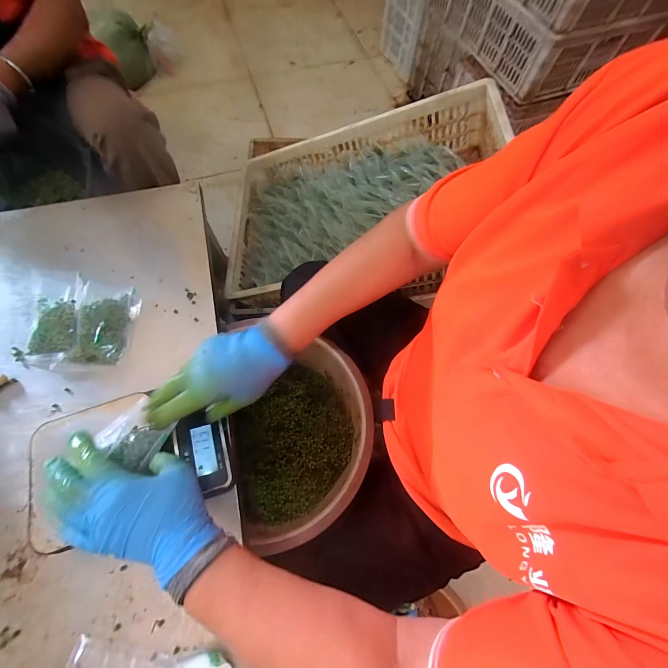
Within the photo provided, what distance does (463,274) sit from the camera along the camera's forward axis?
28.2cm

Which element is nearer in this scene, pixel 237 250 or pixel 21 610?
pixel 21 610

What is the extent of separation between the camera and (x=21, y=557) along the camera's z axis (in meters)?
0.367

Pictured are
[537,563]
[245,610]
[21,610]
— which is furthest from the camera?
[21,610]

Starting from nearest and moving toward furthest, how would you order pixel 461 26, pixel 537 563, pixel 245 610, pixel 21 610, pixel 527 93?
pixel 537 563 → pixel 245 610 → pixel 21 610 → pixel 527 93 → pixel 461 26

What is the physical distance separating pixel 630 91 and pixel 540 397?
0.182 m

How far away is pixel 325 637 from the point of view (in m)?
0.225

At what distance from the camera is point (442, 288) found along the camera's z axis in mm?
332

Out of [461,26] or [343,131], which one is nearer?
[343,131]

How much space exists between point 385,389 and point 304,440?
0.173 m

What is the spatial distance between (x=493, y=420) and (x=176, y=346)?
1.466ft

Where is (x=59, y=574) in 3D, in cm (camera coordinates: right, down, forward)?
(-32.2, 28.2, 35.5)

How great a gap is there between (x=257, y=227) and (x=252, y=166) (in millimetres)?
207

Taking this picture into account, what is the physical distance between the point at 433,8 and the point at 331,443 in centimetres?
160.6

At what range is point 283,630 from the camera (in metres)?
0.229

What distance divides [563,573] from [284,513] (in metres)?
0.417

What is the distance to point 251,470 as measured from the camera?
0.515 m

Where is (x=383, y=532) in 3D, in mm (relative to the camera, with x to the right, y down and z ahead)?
(71, 285, 436)

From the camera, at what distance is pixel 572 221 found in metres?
0.183

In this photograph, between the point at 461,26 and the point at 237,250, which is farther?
the point at 461,26

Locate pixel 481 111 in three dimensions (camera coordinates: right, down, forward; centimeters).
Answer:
(35.9, -54.3, 73.7)

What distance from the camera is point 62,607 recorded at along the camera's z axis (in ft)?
1.137

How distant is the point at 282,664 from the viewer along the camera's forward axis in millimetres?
216
